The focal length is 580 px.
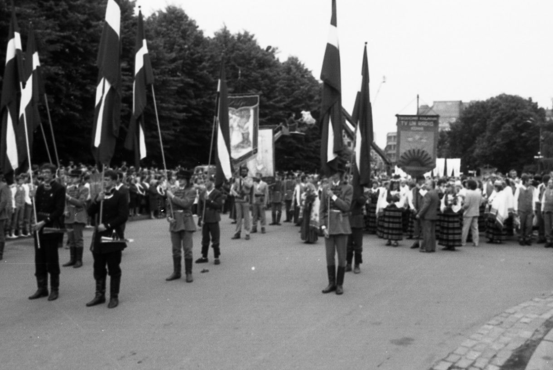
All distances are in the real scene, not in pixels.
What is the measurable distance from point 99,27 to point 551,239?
85.0 ft

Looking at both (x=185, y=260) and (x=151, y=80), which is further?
(x=151, y=80)

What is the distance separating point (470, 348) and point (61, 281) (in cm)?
715

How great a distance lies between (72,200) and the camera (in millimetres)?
12080

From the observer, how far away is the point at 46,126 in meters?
31.6

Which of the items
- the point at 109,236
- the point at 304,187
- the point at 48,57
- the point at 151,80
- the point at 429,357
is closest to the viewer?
the point at 429,357

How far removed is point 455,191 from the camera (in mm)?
16078

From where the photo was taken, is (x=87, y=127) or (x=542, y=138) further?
(x=542, y=138)

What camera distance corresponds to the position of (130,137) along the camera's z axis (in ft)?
46.9

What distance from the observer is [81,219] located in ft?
40.0

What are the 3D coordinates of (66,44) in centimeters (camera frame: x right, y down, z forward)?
(-1154, -772, 3159)

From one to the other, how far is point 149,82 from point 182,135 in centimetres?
3058

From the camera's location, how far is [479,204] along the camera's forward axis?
16.3 meters

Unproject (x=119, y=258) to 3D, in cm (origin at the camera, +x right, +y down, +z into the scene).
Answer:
(-233, 109, 852)

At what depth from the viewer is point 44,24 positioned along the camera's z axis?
26974mm

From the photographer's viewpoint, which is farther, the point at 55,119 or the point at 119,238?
the point at 55,119

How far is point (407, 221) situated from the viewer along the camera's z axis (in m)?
18.6

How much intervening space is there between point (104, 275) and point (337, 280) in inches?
143

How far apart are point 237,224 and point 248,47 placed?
37.5 m

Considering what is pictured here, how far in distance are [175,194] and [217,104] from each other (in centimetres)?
282

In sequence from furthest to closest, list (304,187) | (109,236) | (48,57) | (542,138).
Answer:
(542,138) → (48,57) → (304,187) → (109,236)

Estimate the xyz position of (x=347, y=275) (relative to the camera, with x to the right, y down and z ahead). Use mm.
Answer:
(1369, 1733, 11190)

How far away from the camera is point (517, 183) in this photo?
17854mm
